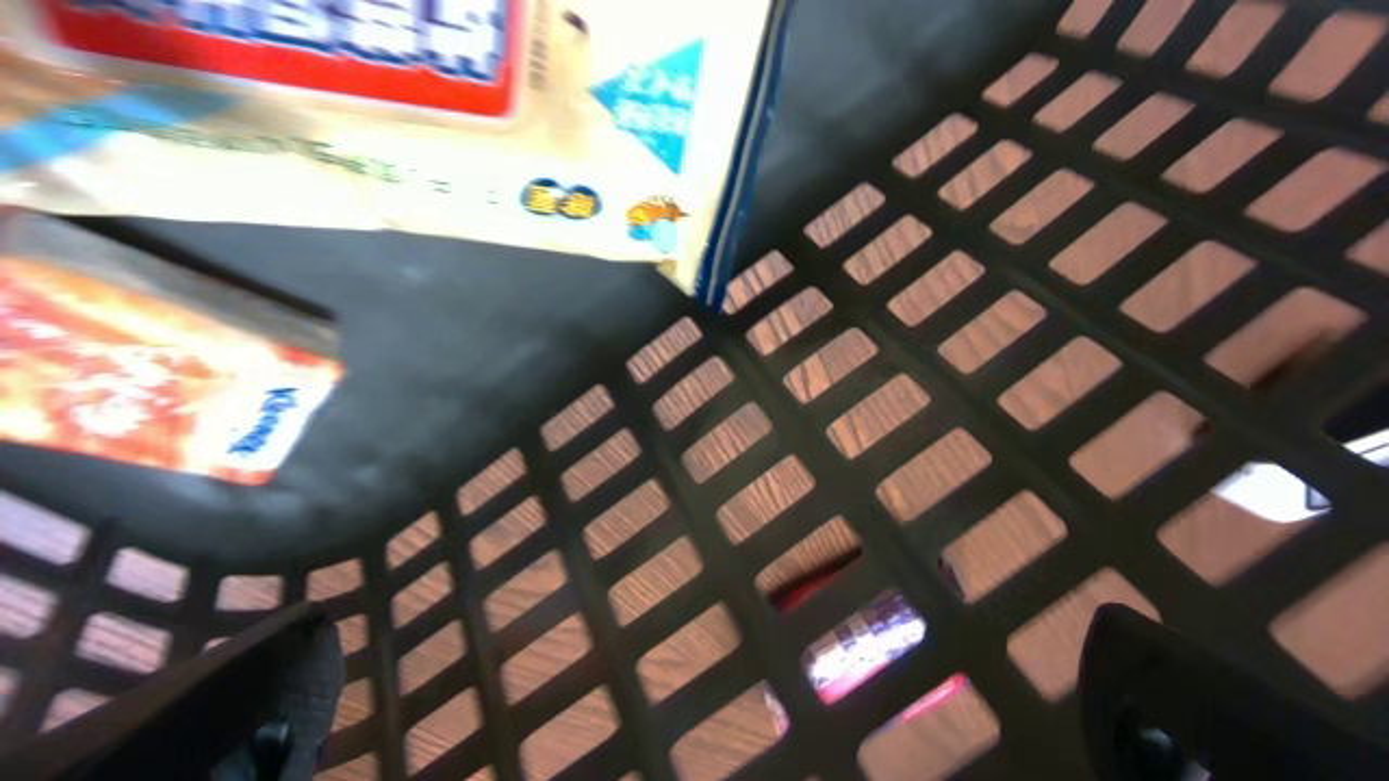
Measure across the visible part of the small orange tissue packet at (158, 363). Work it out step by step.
Physical size: about 5.2 cm
Edge pixels: (140, 462), (176, 266)
Size in pixels = sqrt((176 - 140)^2 + (462 - 266)^2) = 199 px
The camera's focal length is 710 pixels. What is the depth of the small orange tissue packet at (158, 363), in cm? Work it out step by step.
Distance = focal length * physical size / size in pixels = 710 * 5.2 / 199 = 18.6 cm
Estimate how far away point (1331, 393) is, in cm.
13.5
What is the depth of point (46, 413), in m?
0.16
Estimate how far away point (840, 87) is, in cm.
22.5
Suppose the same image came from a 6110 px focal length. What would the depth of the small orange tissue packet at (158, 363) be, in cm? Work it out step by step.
Distance = focal length * physical size / size in pixels = 6110 * 5.2 / 199 = 159.7 cm
